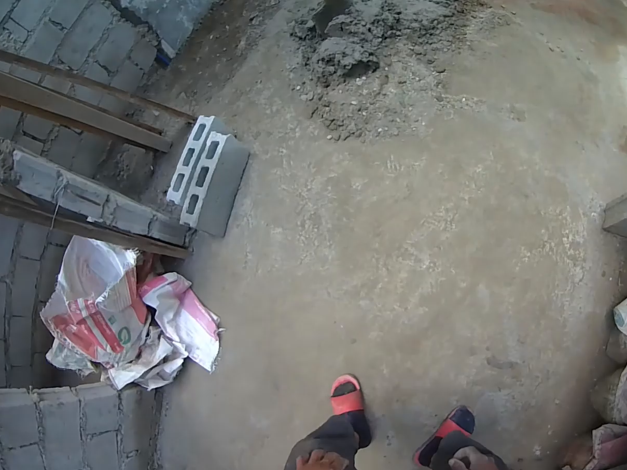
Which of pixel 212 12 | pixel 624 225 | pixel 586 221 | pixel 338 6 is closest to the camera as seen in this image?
pixel 624 225

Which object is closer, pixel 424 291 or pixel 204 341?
pixel 424 291

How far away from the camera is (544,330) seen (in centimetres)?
86.4

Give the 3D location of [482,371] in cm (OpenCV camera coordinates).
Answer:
(56.9, 48.8, 92.0)

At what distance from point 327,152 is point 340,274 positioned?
0.496 metres

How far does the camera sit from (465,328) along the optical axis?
970 millimetres

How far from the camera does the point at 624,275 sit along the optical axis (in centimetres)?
74.6

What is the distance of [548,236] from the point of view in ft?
3.014

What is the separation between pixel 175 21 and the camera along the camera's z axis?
1756 millimetres

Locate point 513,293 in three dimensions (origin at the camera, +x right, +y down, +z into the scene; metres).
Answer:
(0.680, 0.213, 0.929)

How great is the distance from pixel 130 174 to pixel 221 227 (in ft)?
3.038

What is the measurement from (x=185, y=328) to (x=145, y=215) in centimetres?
53.1

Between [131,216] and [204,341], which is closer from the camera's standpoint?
[131,216]

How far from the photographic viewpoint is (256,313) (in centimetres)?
126.3

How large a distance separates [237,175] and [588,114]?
5.217ft

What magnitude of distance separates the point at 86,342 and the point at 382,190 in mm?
1493

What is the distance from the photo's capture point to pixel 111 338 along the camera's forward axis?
1125 mm

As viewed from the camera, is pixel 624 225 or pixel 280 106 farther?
pixel 280 106

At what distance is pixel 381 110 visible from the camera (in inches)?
46.35

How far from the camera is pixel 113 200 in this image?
971mm

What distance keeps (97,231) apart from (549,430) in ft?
5.891

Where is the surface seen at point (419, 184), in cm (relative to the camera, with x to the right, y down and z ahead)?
(38.6, -18.3, 110.9)

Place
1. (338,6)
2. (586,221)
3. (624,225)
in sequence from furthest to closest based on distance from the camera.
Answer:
(338,6) > (586,221) > (624,225)
